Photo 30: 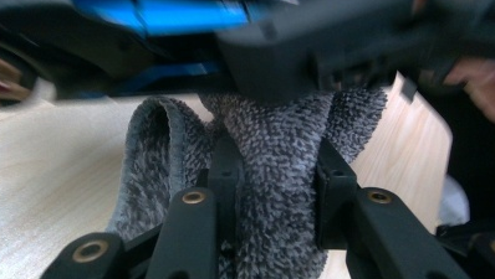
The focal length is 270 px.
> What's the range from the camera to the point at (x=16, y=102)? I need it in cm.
7 centimeters.
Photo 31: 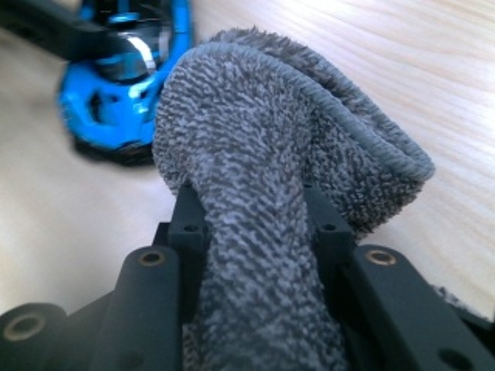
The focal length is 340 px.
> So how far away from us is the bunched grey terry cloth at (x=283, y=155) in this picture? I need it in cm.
8 centimeters.
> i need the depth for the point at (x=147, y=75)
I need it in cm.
15 centimeters.
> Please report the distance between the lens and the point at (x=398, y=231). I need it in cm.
14 centimeters.
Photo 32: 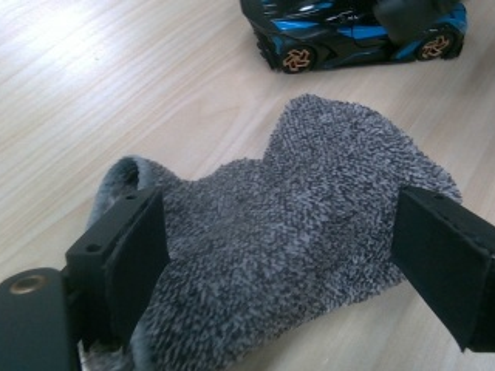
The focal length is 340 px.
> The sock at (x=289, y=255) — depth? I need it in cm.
12 centimeters.
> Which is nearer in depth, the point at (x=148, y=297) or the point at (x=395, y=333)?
The point at (x=148, y=297).
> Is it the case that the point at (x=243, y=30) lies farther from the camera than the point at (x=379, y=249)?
Yes.
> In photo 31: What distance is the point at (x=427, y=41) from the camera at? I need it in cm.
20 centimeters.
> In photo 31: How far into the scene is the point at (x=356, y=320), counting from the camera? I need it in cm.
7 centimeters.
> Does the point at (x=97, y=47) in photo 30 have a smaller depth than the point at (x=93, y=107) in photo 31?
Yes.
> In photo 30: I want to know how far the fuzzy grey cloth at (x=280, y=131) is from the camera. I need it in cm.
8 centimeters.
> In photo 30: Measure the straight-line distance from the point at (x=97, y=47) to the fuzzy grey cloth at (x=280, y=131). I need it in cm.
5 centimeters.
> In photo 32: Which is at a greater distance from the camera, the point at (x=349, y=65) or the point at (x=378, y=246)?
The point at (x=349, y=65).
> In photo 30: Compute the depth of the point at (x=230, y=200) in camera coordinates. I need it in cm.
7 centimeters.
